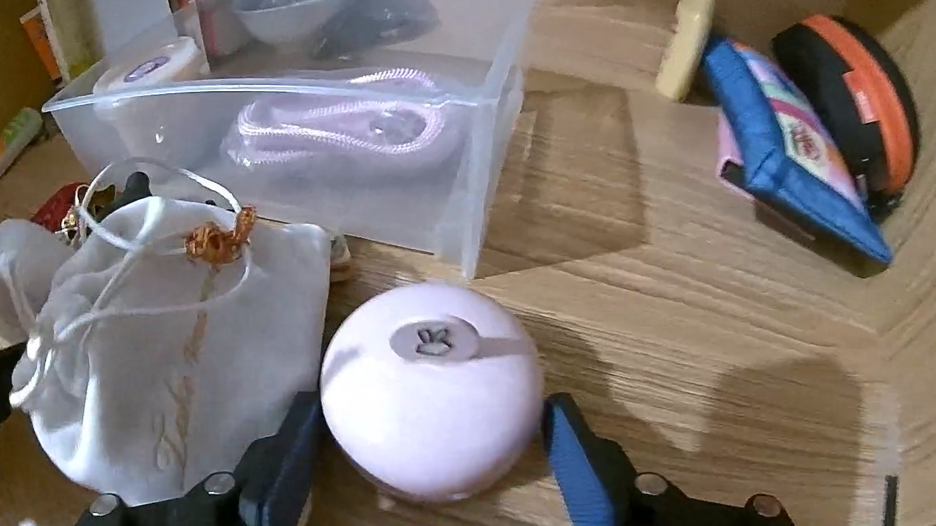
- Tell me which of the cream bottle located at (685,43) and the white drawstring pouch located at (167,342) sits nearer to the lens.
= white drawstring pouch
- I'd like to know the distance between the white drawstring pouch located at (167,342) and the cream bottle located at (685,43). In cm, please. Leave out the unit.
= 34.8
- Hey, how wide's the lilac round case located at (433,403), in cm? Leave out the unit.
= 5.6
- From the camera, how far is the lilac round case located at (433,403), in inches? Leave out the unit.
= 3.8
